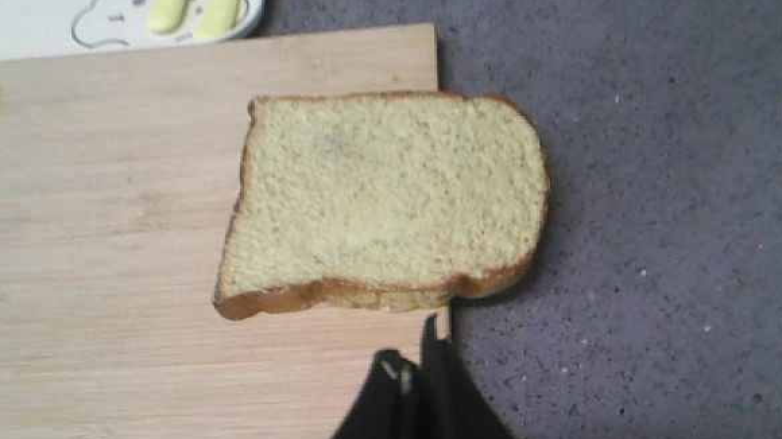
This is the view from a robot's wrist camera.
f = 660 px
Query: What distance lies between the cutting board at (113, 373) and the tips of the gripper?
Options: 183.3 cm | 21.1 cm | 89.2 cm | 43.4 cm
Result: 21.1 cm
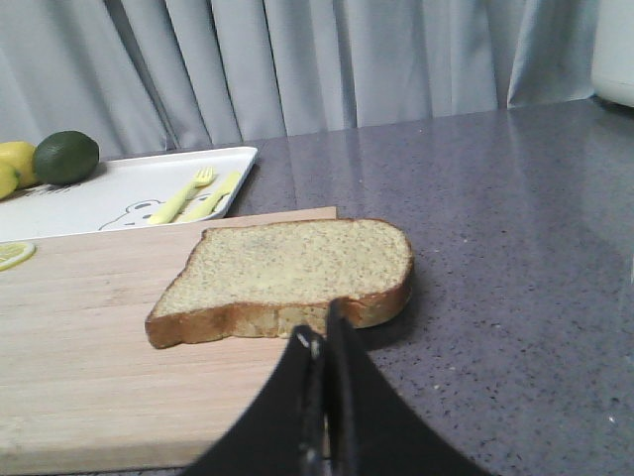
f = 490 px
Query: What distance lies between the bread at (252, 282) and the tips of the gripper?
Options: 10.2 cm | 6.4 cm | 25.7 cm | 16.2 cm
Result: 16.2 cm
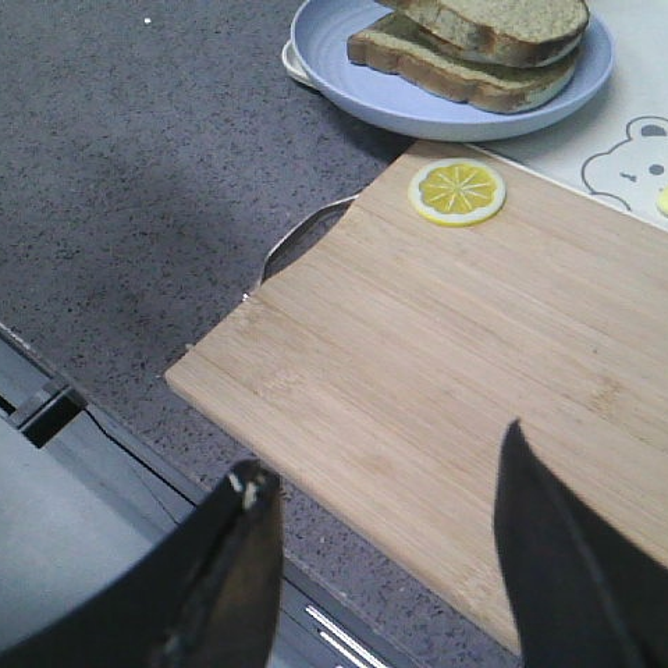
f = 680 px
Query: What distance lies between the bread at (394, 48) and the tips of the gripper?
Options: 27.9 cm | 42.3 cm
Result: 42.3 cm
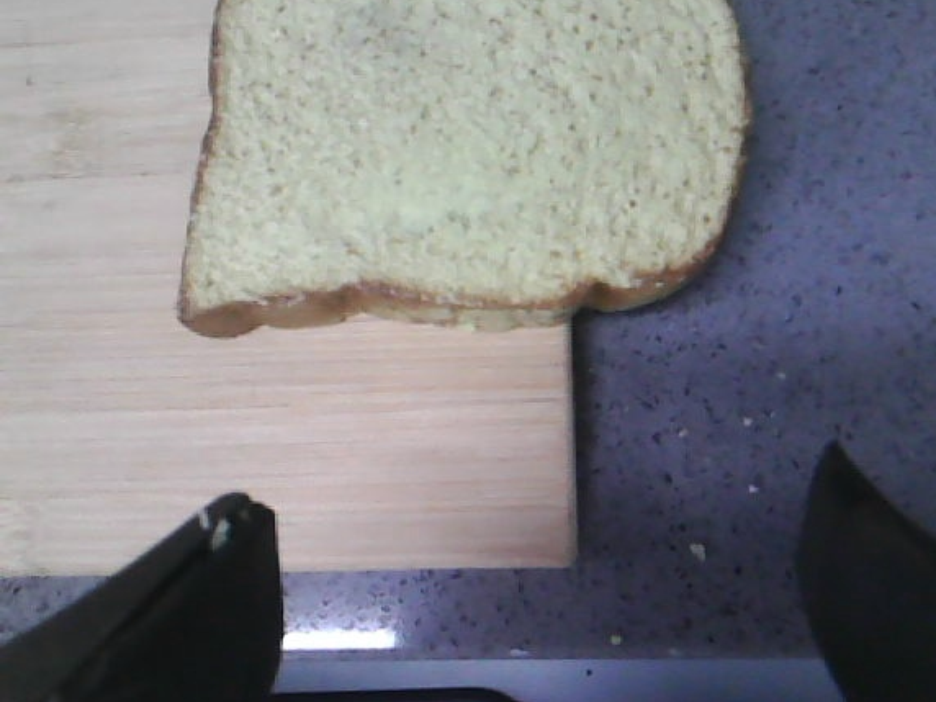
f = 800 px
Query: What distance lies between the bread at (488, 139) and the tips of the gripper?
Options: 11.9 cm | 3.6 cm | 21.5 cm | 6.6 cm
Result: 11.9 cm
